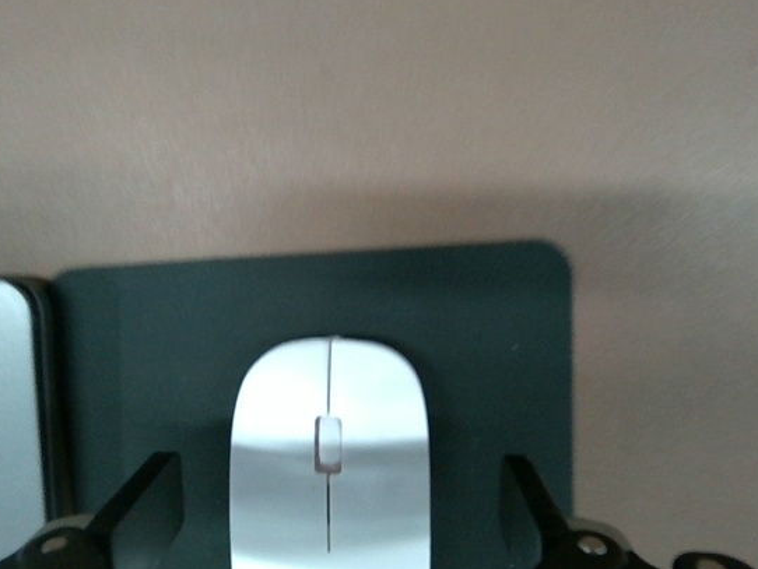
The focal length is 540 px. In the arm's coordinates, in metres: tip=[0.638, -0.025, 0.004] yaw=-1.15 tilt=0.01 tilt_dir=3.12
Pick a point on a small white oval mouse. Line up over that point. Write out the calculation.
Small white oval mouse: pixel (329, 431)
Spot straight below the gripper: (341, 484)
Error right in the image ≈ -0.002 m
Error up in the image ≈ 0.020 m
Image right, in the arm's axes = (cos(yaw), sin(yaw)) = (cos(-1.15), sin(-1.15)) = (0.408, -0.913)
Image up, in the arm's axes = (-sin(yaw), cos(yaw)) = (0.913, 0.408)
Move = error right × image right + error up × image up = -0.002 × (0.408, -0.913) + 0.020 × (0.913, 0.408) = (0.017, 0.010) m
Goal = tip + move = (0.638, -0.025) + (0.017, 0.010) = (0.655, -0.015) m
Length of the move = √(0.017² + 0.010²) = 0.01972 m
Lined up to begin with (within 0.02 m)? 0.01972 < 0.02, so yes
